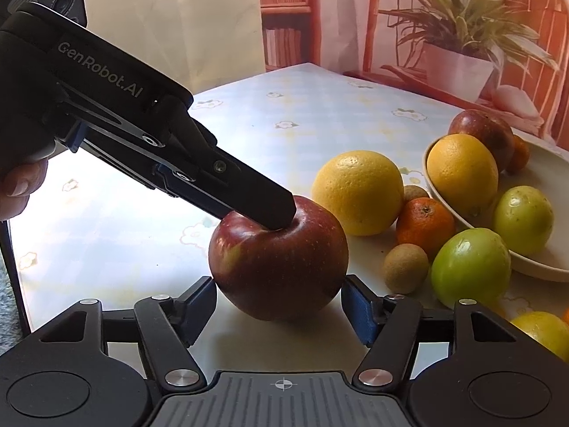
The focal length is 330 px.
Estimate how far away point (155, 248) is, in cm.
22.2
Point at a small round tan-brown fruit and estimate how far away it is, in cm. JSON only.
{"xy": [405, 265], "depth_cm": 16.8}
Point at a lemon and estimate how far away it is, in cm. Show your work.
Pixel: (359, 185)
Endpoints: (331, 159), (393, 221)
Size in pixels = sqrt((393 - 331)^2 + (221 - 159)^2) = 88 px
Actual size: about 5.6 cm
Depth = focal length * actual size / size in pixels = 330 * 5.6 / 88 = 21.0 cm
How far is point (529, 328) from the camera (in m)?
0.11
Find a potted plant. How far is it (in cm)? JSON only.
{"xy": [469, 32], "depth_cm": 44.3}
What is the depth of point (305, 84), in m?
0.51
